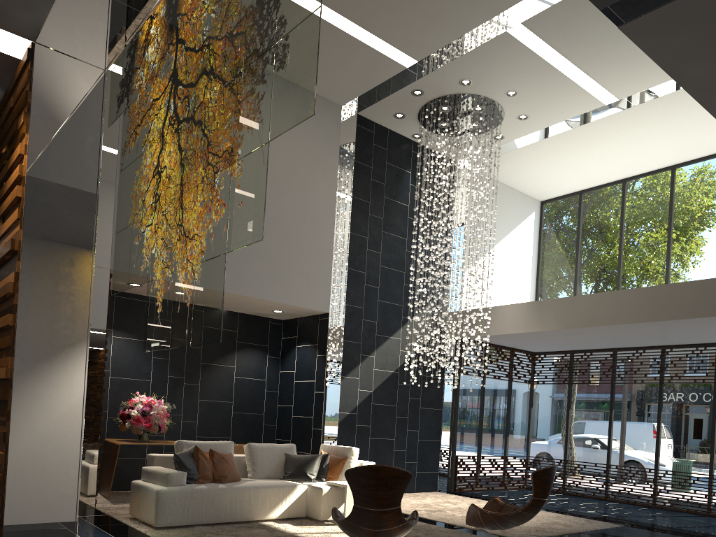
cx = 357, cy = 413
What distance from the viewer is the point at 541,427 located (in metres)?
12.2

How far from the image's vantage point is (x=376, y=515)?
418cm

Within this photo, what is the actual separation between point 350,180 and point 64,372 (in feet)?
24.4

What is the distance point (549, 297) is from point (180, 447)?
847cm

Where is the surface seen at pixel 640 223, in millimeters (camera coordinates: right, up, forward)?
(5089, 3418, 10849)

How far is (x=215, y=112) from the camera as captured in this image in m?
4.04

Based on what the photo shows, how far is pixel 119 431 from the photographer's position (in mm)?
8455

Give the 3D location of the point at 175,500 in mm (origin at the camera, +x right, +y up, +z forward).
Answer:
(-1835, -873, 6051)

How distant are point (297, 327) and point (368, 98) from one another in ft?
11.6

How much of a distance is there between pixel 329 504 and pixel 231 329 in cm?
385

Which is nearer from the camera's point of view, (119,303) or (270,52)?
(270,52)

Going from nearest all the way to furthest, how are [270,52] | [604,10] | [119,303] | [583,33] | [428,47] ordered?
[604,10] → [270,52] → [583,33] → [428,47] → [119,303]

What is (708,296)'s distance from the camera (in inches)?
305

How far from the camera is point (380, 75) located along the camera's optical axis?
8247mm

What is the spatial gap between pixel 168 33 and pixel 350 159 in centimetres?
479

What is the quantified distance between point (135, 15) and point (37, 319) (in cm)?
133

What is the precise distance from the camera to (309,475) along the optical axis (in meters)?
7.29

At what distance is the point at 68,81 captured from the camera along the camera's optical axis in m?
2.75

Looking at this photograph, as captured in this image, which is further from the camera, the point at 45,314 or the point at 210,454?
the point at 210,454

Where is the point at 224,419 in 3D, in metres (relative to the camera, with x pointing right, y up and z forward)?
(-2.09, -0.10, 9.48)

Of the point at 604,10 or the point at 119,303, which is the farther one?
the point at 119,303

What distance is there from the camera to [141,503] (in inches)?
246

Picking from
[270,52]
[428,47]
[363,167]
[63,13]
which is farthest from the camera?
[363,167]
